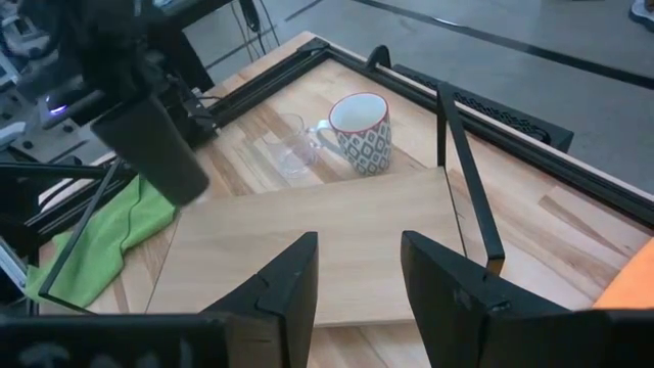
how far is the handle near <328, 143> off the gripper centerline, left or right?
left: 11 mm
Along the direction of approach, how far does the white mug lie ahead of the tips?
371 mm
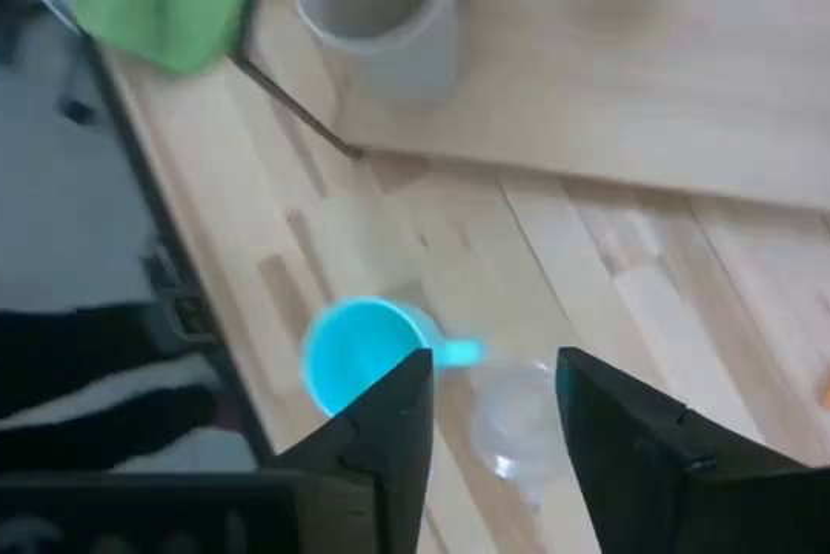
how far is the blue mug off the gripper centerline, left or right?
left: 67 mm
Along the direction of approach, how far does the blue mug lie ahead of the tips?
242 mm
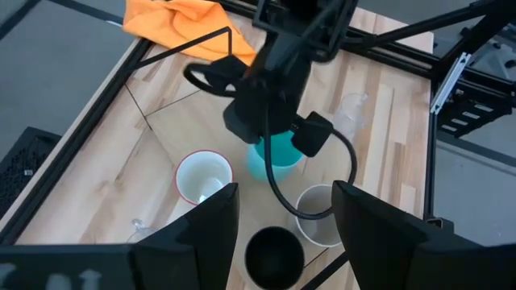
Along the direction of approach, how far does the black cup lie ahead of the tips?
186 mm
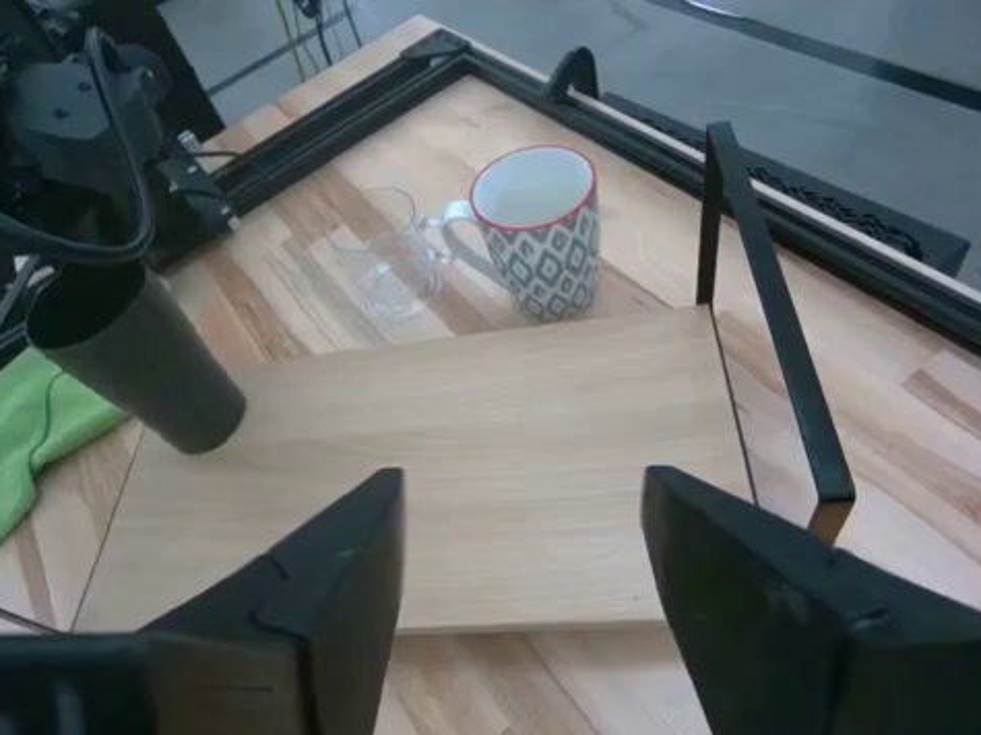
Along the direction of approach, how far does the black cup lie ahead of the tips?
248 mm
